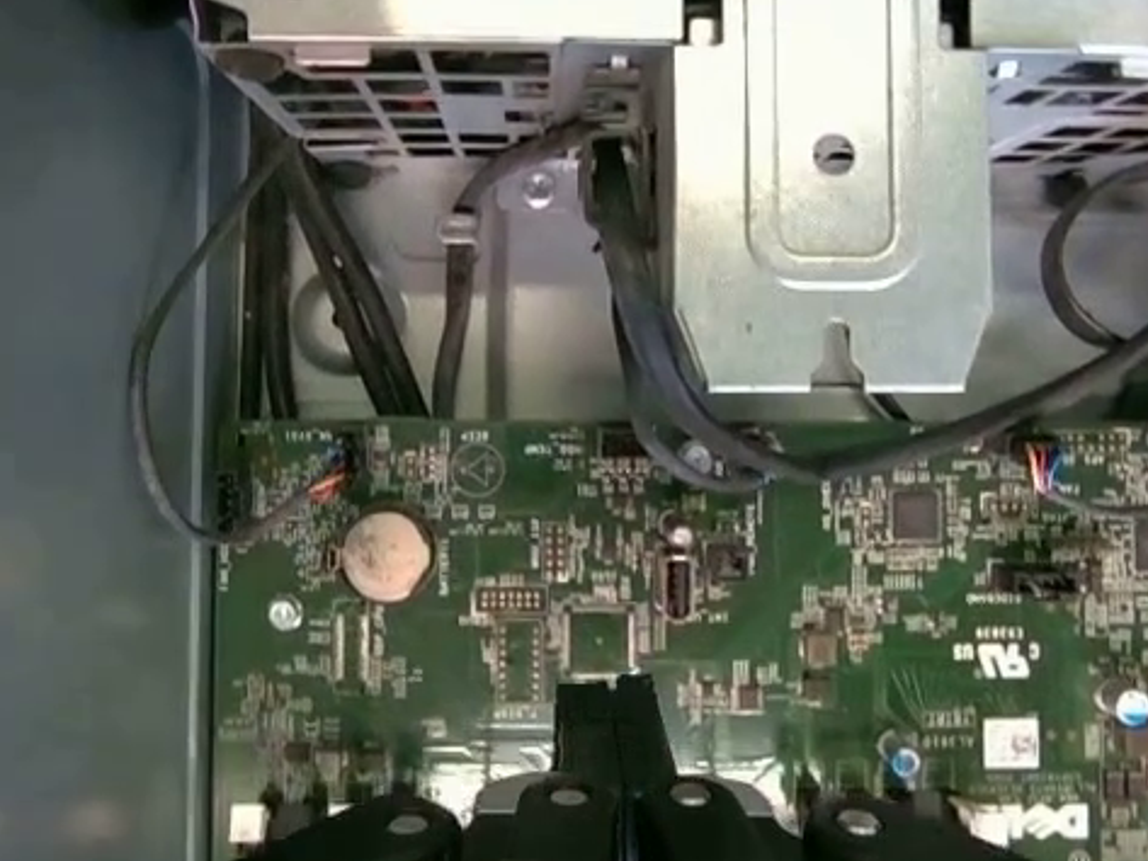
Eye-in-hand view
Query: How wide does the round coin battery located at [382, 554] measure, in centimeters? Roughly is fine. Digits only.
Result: 2
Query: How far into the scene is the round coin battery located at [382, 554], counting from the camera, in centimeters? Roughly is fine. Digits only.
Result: 22
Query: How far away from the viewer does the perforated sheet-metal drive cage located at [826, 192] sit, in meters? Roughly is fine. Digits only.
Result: 0.14
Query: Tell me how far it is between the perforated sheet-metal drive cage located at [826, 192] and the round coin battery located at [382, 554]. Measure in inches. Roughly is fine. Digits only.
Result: 5
